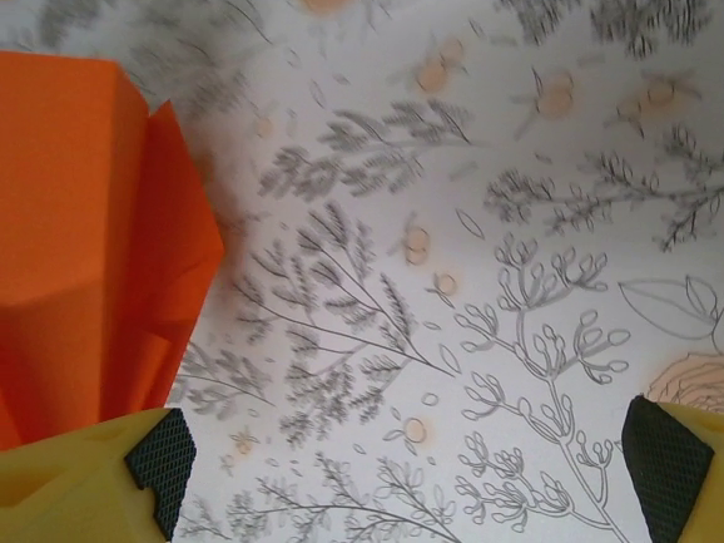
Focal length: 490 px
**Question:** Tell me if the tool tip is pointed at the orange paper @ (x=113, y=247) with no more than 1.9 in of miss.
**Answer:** No

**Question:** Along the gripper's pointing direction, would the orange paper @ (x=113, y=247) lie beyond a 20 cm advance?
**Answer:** No

